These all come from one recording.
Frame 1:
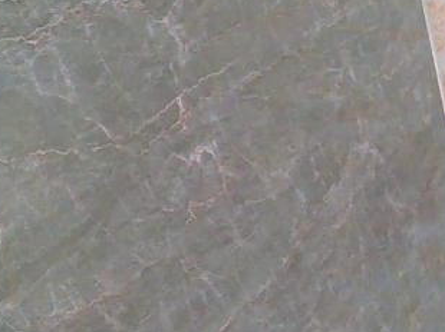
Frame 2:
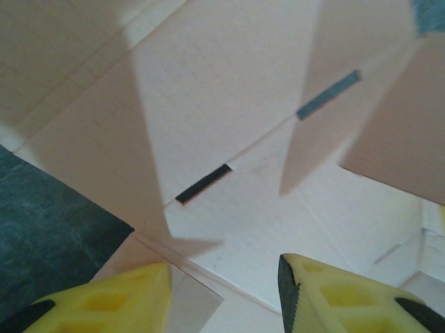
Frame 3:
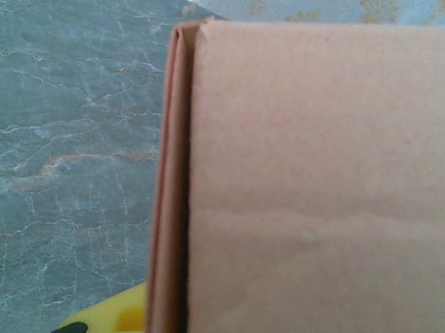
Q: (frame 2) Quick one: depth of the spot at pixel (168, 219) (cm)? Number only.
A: 10.8
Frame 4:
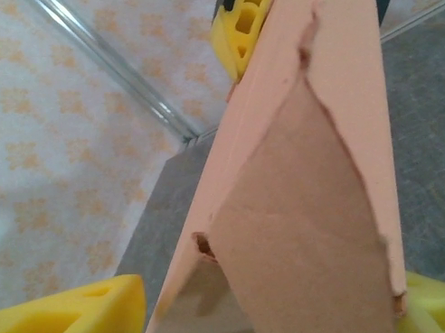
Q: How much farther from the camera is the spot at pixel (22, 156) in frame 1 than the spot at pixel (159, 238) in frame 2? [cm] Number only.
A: 13.4
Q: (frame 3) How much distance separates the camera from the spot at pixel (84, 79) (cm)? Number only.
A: 27.0
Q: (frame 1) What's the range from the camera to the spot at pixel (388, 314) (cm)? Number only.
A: 43.8
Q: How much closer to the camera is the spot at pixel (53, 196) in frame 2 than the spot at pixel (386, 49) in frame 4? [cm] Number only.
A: 38.8
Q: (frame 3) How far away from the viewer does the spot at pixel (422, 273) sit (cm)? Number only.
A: 3.4
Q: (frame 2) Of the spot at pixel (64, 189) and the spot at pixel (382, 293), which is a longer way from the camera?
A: spot at pixel (64, 189)
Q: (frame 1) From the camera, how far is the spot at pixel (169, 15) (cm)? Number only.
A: 32.1
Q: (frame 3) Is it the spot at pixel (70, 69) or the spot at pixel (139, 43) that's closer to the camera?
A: spot at pixel (70, 69)
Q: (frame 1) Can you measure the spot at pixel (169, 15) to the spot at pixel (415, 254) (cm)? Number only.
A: 30.6
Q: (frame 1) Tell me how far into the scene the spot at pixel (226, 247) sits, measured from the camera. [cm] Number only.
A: 32.0
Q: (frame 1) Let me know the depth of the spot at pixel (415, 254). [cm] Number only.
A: 48.9
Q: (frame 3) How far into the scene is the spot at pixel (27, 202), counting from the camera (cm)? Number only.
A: 19.9
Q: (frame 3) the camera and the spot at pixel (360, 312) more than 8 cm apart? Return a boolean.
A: false
